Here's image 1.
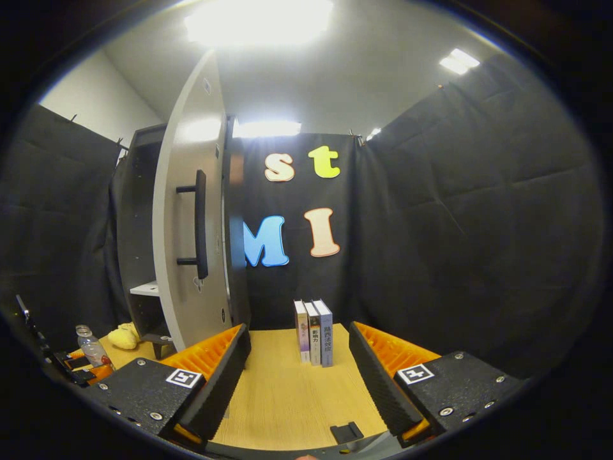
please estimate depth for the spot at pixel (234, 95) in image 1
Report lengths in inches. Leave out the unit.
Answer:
66.1
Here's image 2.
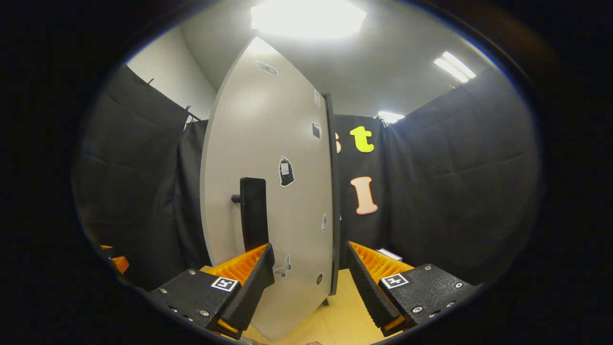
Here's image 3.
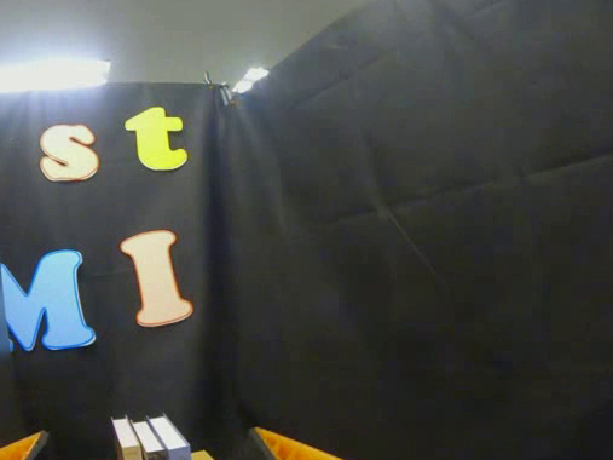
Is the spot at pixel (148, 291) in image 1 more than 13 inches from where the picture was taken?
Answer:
Yep.
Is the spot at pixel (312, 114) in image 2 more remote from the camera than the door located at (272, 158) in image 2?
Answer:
Yep.
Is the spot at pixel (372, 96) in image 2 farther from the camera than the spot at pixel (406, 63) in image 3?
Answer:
Yep.
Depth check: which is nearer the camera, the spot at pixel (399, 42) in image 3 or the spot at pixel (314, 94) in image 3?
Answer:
spot at pixel (399, 42) in image 3
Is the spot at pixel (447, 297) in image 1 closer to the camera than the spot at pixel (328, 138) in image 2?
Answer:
Nope.
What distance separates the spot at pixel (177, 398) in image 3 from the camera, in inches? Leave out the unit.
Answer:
36.1
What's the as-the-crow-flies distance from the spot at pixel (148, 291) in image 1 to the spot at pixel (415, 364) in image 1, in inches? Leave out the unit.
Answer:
27.5
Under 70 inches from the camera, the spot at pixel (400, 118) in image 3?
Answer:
Yep.
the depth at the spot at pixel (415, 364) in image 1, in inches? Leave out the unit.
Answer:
2.9
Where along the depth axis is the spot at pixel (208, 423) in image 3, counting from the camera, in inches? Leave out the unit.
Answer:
37.1
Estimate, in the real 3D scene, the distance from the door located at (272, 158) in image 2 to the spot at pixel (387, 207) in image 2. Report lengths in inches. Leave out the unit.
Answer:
41.3
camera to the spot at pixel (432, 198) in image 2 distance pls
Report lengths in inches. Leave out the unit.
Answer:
27.3
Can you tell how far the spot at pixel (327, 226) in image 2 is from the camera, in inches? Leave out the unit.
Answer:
14.6
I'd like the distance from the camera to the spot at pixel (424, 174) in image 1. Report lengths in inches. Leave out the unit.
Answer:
29.3
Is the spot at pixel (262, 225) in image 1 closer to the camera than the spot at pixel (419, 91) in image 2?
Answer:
Yep.
